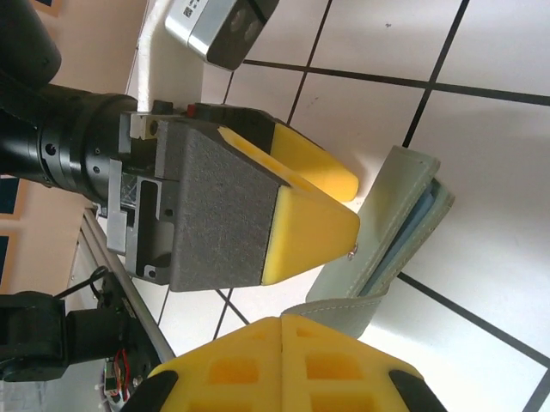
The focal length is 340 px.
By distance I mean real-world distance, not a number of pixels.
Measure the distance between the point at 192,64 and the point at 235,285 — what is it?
10.8 cm

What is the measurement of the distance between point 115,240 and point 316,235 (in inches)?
3.21

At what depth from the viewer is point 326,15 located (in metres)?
0.242

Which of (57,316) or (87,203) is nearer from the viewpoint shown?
(57,316)

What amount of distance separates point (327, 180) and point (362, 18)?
0.112 metres

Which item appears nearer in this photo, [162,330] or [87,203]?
[162,330]

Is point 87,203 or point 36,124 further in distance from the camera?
point 87,203

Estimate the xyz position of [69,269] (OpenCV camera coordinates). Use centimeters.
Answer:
(-42.3, 12.2, 69.2)

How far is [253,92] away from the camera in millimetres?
298

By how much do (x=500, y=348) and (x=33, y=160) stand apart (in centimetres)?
23.7

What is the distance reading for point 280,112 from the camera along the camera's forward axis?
0.883ft

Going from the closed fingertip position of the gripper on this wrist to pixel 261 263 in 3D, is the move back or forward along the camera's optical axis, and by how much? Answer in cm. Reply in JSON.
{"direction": "forward", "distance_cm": 2.0}

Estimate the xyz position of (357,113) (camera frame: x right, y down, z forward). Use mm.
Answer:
(52, -61, 215)

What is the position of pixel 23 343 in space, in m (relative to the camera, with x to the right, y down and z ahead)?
(-0.254, 0.136, 0.340)

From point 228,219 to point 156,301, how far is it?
0.326m

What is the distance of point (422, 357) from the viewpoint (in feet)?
0.559

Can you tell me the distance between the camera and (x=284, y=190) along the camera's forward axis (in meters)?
0.106

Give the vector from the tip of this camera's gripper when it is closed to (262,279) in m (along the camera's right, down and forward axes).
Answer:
(-0.006, -0.011, 0.022)

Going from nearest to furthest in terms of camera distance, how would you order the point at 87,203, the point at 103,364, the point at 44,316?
the point at 44,316
the point at 103,364
the point at 87,203

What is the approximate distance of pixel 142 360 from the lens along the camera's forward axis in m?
0.383

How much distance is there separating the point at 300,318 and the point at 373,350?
0.022 metres

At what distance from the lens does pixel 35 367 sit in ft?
1.137

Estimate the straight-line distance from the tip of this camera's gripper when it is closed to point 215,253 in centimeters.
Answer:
3.6

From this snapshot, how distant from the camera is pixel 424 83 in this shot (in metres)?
0.184

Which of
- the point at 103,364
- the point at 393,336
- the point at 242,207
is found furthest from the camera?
the point at 103,364

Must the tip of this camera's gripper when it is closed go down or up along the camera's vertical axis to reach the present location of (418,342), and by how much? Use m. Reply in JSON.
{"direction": "down", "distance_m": 0.034}

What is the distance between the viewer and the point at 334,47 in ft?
0.769
